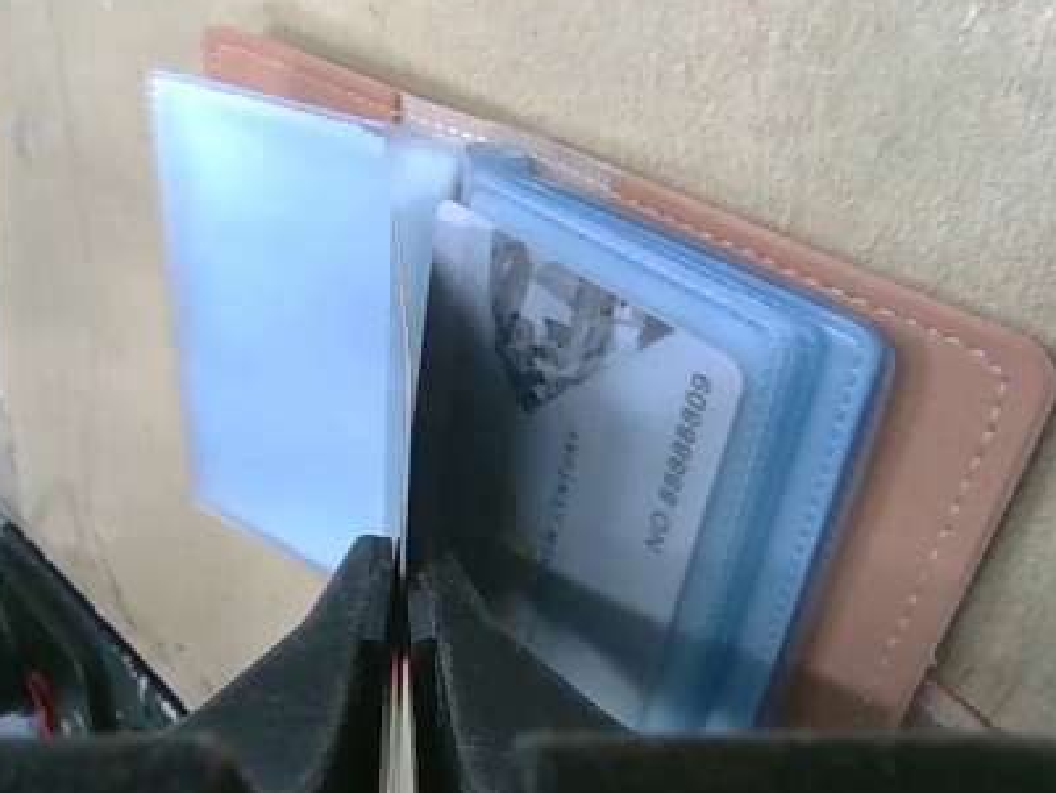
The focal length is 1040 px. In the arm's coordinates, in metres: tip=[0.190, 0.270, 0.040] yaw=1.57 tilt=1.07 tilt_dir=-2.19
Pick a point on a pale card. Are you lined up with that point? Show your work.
Pale card: pixel (601, 436)
Where the gripper would land if lowered straight down: (546, 510)
Error right in the picture ≈ 0.025 m
Error up in the picture ≈ 0.023 m
Picture right, in the arm's axes = (cos(yaw), sin(yaw)) = (cos(1.57), sin(1.57)) = (0.001, 1.000)
Picture up, in the arm's axes = (-sin(yaw), cos(yaw)) = (-1.000, 0.001)
Move = error right · picture right + error up · picture up = 0.025 · (0.001, 1.000) + 0.023 · (-1.000, 0.001) = (-0.023, 0.025) m
New position = tip + move = (0.190, 0.270) + (-0.023, 0.025) = (0.167, 0.295) m
Distance to move = √((-0.023)² + 0.025²) = 0.034 m
Lined up (within 0.02 m)? 0.034 ≥ 0.02, so no
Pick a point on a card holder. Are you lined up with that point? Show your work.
Card holder: pixel (957, 420)
Where the gripper would land if lowered straight down: (546, 510)
Error right in the picture ≈ 0.061 m
Error up in the picture ≈ 0.033 m
Picture right, in the arm's axes = (cos(yaw), sin(yaw)) = (cos(1.57), sin(1.57)) = (0.001, 1.000)
Picture up, in the arm's axes = (-sin(yaw), cos(yaw)) = (-1.000, 0.001)
Move = error right · picture right + error up · picture up = 0.061 · (0.001, 1.000) + 0.033 · (-1.000, 0.001) = (-0.033, 0.061) m
New position = tip + move = (0.190, 0.270) + (-0.033, 0.061) = (0.157, 0.331) m
Distance to move = √((-0.033)² + 0.061²) = 0.069 m
Lined up (within 0.02 m)? 0.069 ≥ 0.02, so no
